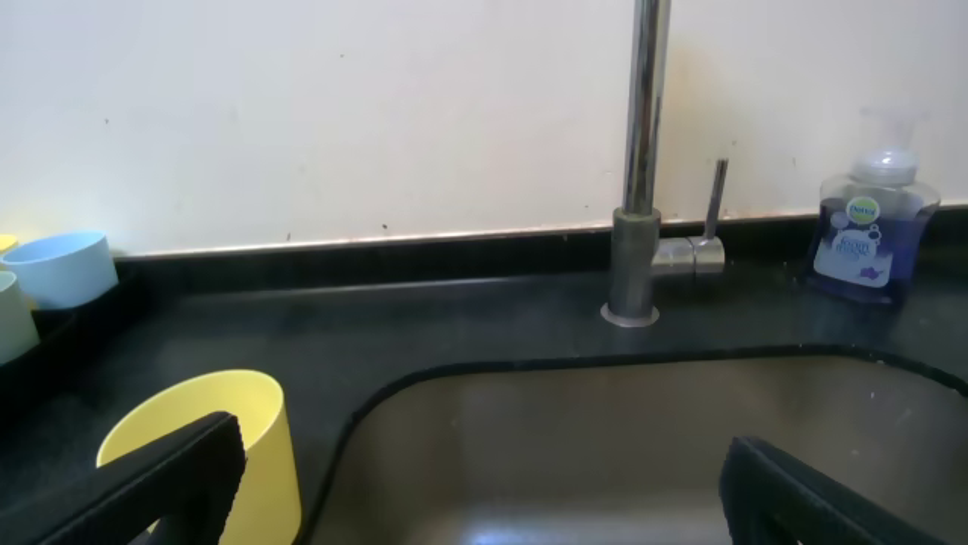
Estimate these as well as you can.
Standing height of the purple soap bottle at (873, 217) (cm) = 12.6
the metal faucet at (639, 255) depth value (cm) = 39.1
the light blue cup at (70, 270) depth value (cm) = 43.7
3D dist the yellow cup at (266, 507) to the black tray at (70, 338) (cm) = 32.1
